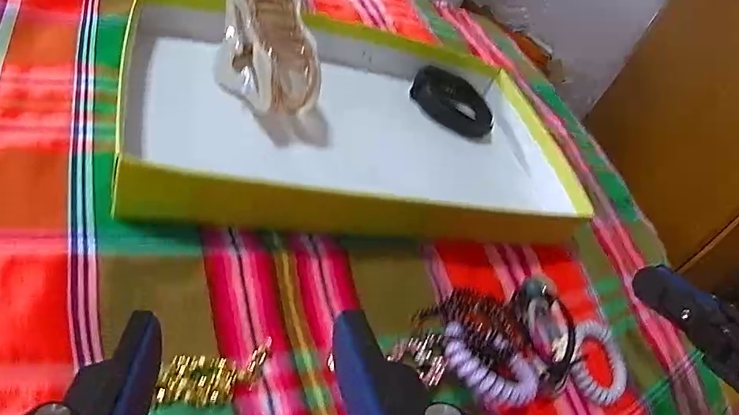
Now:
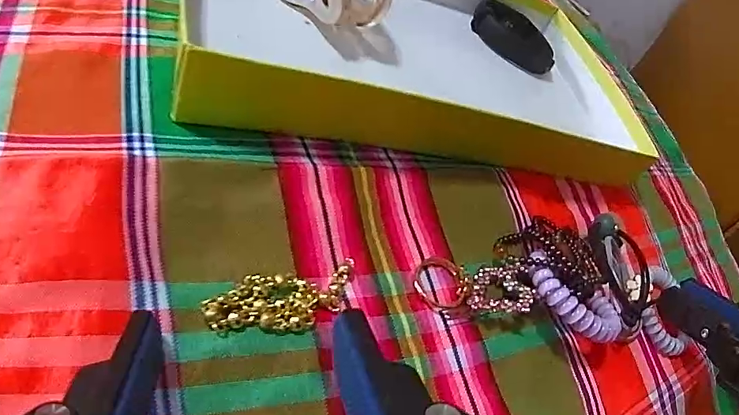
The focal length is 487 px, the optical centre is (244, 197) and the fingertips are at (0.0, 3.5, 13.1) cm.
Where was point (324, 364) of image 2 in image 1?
out of view
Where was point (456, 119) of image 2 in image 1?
[377, 208]
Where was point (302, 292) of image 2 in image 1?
[222, 371]
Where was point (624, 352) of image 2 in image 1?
[548, 408]
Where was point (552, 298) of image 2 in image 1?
[462, 369]
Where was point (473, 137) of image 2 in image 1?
[396, 220]
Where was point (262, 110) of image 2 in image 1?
[191, 208]
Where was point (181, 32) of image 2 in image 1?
[119, 135]
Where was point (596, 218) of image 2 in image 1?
[524, 281]
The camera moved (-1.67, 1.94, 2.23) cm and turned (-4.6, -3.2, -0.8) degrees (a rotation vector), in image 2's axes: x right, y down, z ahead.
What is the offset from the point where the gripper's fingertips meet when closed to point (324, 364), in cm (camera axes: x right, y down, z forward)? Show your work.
Match in image 1: out of view, so can't triangulate
Depth ≈ 13.7 cm
Right of the camera ≈ 2.4 cm
Down from the camera ≈ 5.0 cm
Offset = (right, down, depth) − fingertips = (2.4, 5.0, 13.7) − (0.0, 3.5, 13.1) = (2.4, 1.5, 0.6) cm
Between the fingers? maybe
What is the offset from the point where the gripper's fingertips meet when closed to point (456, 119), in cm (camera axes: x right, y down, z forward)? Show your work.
Match in image 1: (377, 208)
Lens distortion: too large to triangulate
Depth ≈ 17.7 cm
Right of the camera ≈ 8.4 cm
Down from the camera ≈ -3.1 cm
Offset = (right, down, depth) − fingertips = (8.4, -3.1, 17.7) − (0.0, 3.5, 13.1) = (8.4, -6.6, 4.6) cm
Between the fingers? no
